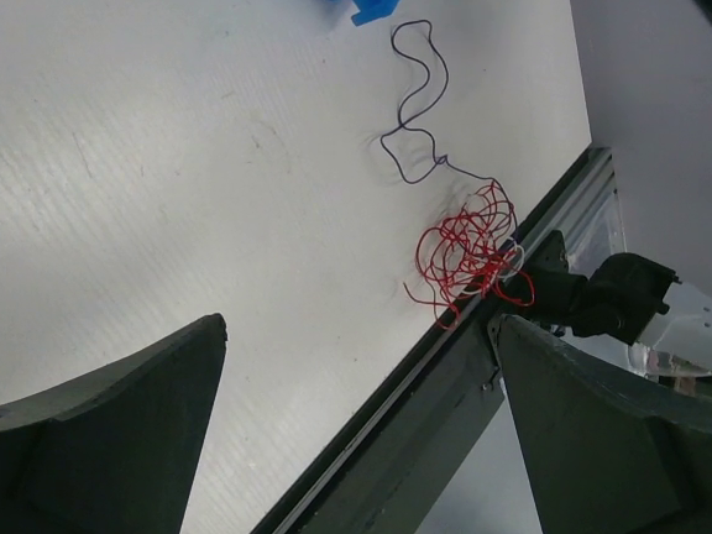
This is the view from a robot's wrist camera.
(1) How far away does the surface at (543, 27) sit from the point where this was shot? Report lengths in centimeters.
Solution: 56.2 cm
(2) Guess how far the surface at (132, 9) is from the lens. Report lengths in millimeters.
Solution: 264 mm
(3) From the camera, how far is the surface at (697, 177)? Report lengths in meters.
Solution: 0.677 m
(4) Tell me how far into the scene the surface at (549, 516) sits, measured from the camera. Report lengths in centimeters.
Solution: 10.7 cm
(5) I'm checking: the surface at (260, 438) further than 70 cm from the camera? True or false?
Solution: false
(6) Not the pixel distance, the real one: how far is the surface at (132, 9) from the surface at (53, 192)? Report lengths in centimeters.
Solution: 10.8 cm
